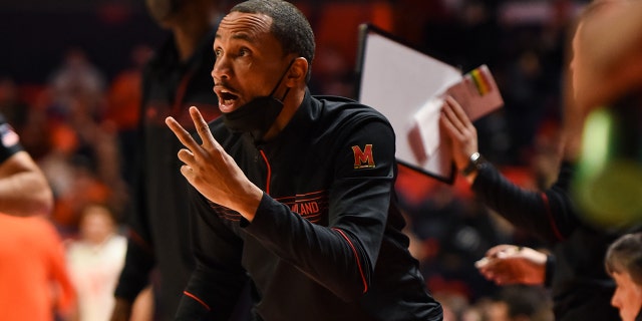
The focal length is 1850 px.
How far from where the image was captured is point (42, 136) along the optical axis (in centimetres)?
2147

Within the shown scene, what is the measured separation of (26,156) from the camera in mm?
6227

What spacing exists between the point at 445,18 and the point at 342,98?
20.7m

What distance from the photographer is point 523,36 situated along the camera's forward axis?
2414 cm

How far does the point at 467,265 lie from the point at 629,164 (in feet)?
49.3

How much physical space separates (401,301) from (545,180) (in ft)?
37.3

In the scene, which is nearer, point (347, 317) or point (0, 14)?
point (347, 317)

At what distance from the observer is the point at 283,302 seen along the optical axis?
5090 millimetres

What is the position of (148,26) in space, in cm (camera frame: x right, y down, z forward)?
(-240, -187, 2589)

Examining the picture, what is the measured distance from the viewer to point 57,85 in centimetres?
2464

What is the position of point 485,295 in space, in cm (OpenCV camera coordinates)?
(144, 118, 1627)

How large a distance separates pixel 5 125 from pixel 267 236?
7.16 ft

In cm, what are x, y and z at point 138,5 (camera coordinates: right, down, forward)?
(-236, -201, 2405)

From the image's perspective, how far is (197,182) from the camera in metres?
4.30

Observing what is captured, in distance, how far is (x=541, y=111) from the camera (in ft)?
72.7

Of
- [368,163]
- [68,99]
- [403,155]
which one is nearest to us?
[368,163]

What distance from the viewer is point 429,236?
18.1m

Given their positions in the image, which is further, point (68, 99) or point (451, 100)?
point (68, 99)

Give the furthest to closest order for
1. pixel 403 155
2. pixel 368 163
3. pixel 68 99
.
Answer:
pixel 68 99 → pixel 403 155 → pixel 368 163

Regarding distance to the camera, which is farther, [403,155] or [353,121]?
[403,155]

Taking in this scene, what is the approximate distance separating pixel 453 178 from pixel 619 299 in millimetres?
1009

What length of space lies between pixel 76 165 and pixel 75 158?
247 millimetres

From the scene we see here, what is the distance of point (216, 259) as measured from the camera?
5547 millimetres
